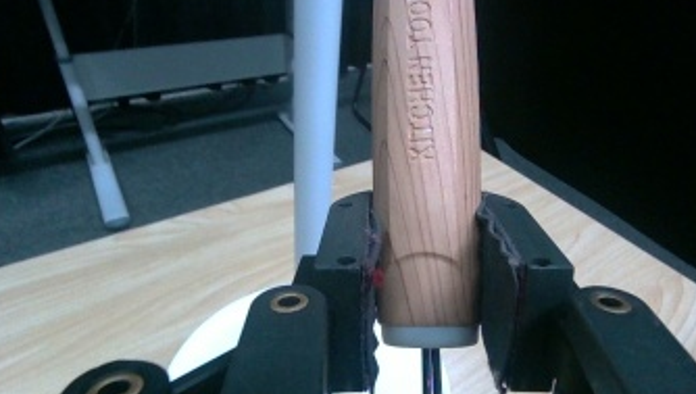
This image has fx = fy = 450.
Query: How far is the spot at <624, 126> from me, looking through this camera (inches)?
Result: 44.6
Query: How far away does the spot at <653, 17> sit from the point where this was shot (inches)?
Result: 39.7
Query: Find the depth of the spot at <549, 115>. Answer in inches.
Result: 51.8
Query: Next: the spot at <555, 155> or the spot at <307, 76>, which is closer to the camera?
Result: spot at <307, 76>
